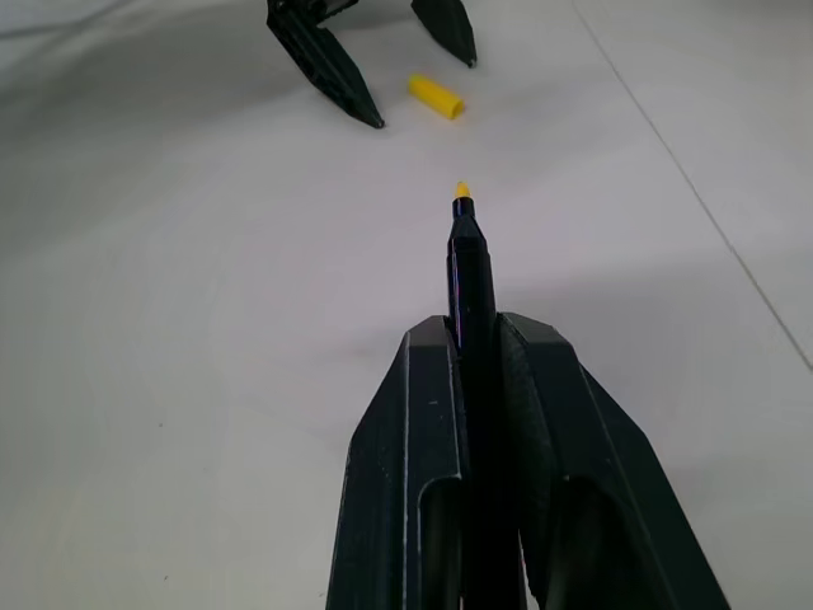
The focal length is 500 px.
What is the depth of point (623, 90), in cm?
30.9
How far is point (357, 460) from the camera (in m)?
0.06
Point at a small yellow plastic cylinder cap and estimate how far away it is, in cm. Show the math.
Pixel: (436, 95)
Edge pixels: (409, 79), (460, 112)
Apparent size = √((460 - 409)² + (112 - 79)²) = 61 px
Actual size ≈ 3.7 cm
Depth = focal length × actual size / apparent size = 500 × 3.7 / 61 = 30.3 cm
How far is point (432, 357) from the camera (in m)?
0.07
